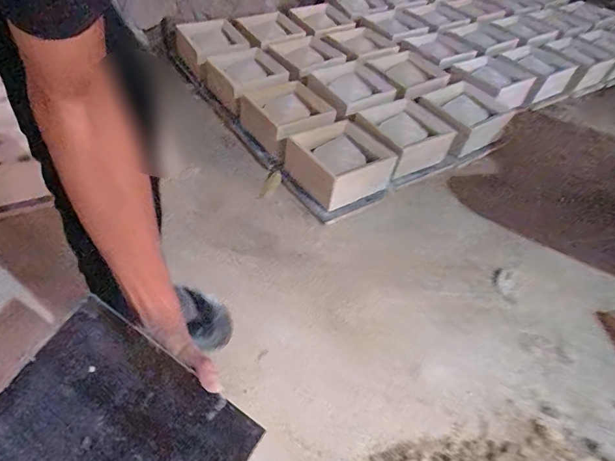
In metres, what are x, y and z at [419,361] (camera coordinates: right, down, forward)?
(0.218, 0.259, 0.777)

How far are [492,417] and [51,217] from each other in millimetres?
985

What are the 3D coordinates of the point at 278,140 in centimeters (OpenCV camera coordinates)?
(-8.0, -24.0, 101.5)

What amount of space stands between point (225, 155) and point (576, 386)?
38.42 inches

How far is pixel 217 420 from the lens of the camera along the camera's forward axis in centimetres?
36.8

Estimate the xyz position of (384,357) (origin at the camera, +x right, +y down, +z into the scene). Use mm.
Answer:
(149, 251, 768)

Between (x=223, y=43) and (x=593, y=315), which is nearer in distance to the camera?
(x=593, y=315)

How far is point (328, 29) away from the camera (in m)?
1.54

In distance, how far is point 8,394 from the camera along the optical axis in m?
0.35

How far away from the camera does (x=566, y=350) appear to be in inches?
31.56

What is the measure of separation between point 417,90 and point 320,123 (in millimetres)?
496

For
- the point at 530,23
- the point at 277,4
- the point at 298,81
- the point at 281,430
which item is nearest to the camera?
the point at 281,430

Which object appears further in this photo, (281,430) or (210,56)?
(210,56)

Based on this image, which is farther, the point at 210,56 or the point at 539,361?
the point at 210,56

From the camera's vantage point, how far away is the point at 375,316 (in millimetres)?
845

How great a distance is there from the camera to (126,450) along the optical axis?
0.35 metres

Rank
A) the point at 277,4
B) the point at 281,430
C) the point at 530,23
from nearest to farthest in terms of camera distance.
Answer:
1. the point at 281,430
2. the point at 277,4
3. the point at 530,23

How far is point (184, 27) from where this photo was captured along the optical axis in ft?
4.01

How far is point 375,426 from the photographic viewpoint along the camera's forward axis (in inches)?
25.69

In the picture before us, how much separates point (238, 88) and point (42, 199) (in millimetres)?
603

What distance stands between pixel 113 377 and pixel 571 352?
836mm

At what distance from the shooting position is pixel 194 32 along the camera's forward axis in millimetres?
1230

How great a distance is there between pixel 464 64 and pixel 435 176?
0.59 meters
